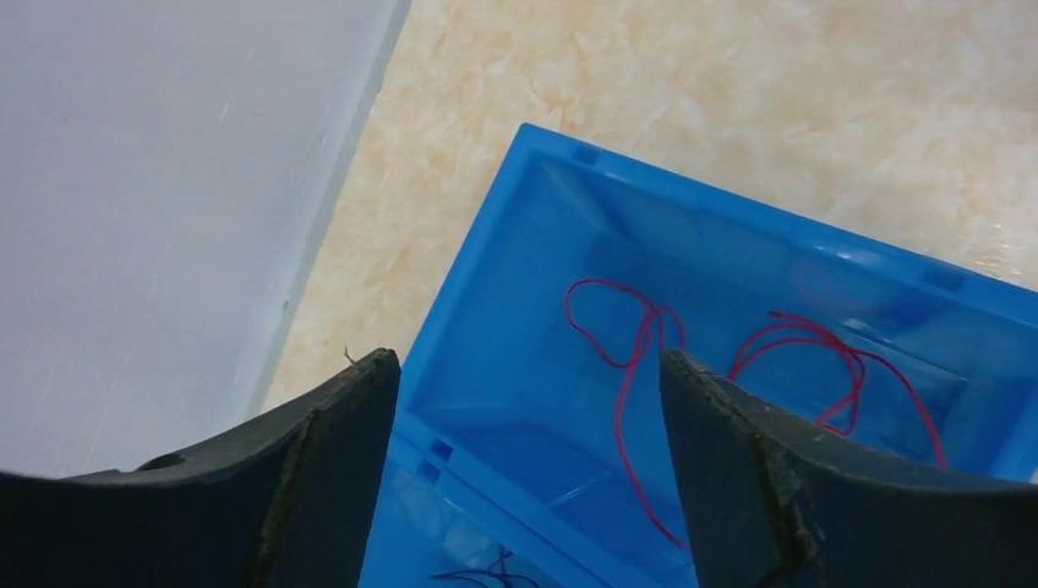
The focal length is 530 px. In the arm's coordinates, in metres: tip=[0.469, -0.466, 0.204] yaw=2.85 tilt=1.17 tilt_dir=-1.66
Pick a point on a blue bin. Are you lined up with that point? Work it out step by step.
Blue bin: at (567, 241)
Where the gripper would land, going straight down: (660, 396)
Gap right in the picture: about -0.038 m
Gap up in the picture: about 0.085 m
Picture right, in the arm's axes = (cos(yaw), sin(yaw)) = (cos(2.85), sin(2.85)) = (-0.958, 0.287)
Picture up, in the arm's axes = (-sin(yaw), cos(yaw)) = (-0.287, -0.958)
Move = gap right * picture right + gap up * picture up = -0.038 * (-0.958, 0.287) + 0.085 * (-0.287, -0.958) = (0.012, -0.092) m
Goal = tip + move = (0.469, -0.466) + (0.012, -0.092) = (0.481, -0.558) m
Length of the move = sqrt(0.012^2 + (-0.092)^2) = 0.093 m
Lined up (within 0.02 m)? 0.093 >= 0.02, so no
